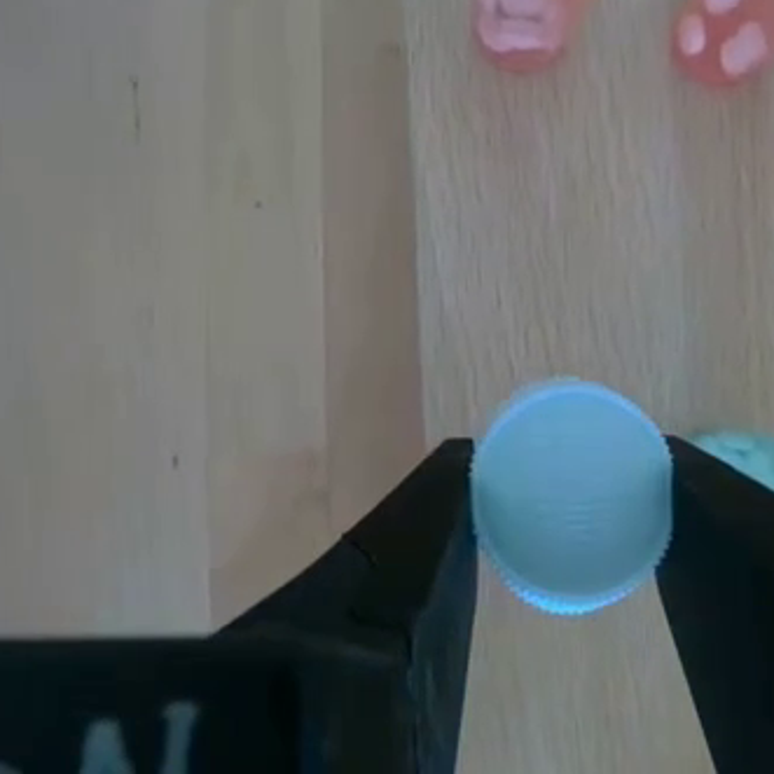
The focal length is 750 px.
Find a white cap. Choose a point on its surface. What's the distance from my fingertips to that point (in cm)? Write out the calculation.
Where the fingertips would meet: at (561, 477), depth ≈ 10.9 cm
White cap: at (571, 466), depth ≈ 9.0 cm
Ahead = object depth − fingertip depth = 9.0 − 10.9 = -1.9 cm
Right of the fingertips ≈ -0.1 cm
Down from the fingertips ≈ -0.5 cm
Total distance = √(ahead² + right² + down²) = √((-1.9)² + (-0.1)² + (-0.5)²) = 2.0 cm
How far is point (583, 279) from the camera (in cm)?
17.4
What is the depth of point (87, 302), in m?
0.30
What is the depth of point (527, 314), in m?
0.17
